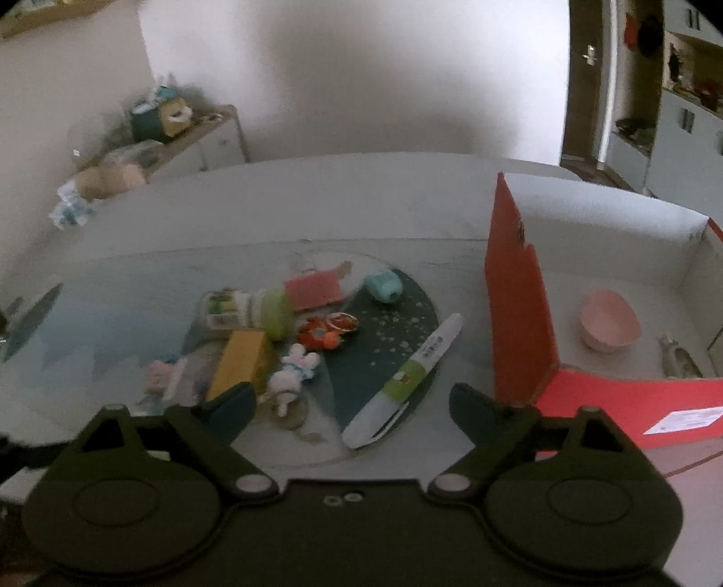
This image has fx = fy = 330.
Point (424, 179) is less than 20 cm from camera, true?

No

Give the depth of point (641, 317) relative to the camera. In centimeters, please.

23.4

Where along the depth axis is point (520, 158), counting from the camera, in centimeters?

101.0

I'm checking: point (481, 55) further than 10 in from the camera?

Yes

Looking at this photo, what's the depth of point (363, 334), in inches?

10.3

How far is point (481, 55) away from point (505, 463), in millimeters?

1153

